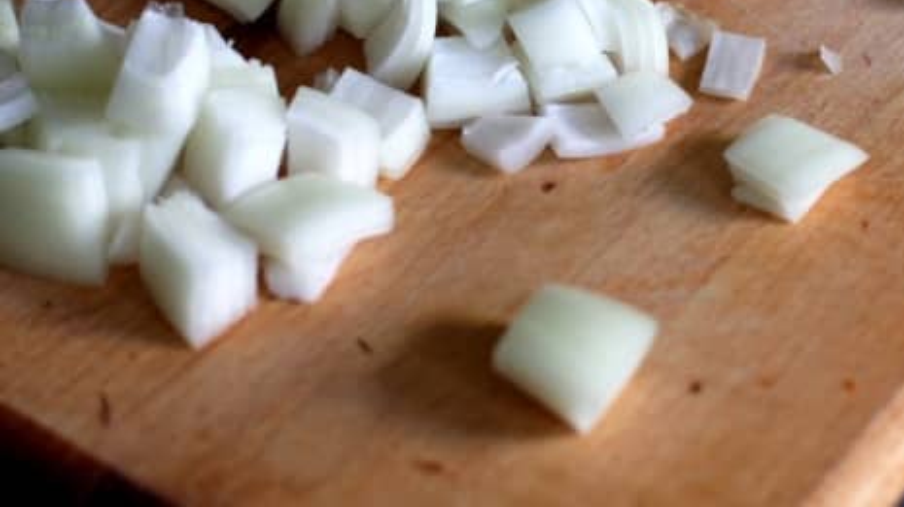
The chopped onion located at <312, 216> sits 48.0 centimeters from the camera.
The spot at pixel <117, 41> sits 49.8 centimeters from the camera.
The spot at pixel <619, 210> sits 49.7 centimeters from the camera.
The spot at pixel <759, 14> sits 53.9 centimeters from the camera.
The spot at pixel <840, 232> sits 49.2 centimeters from the camera.
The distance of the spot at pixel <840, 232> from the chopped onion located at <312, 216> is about 9.1 centimeters.
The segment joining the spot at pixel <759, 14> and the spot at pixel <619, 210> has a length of 6.0 centimeters.
